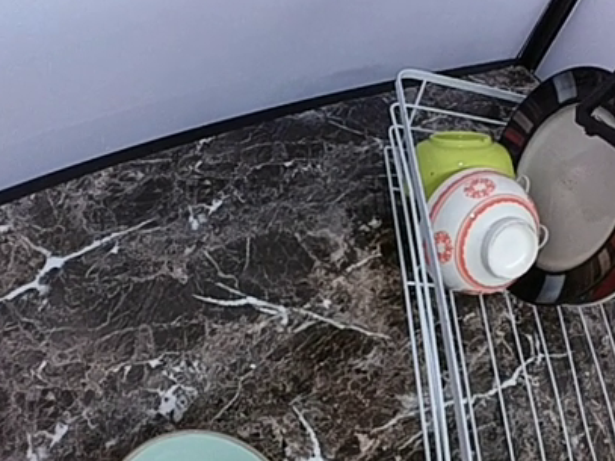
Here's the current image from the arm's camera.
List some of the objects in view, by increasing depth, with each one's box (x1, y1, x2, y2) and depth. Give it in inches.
1. white bowl with red pattern: [428, 168, 547, 295], 15.7 in
2. green bowl: [416, 131, 515, 198], 17.7 in

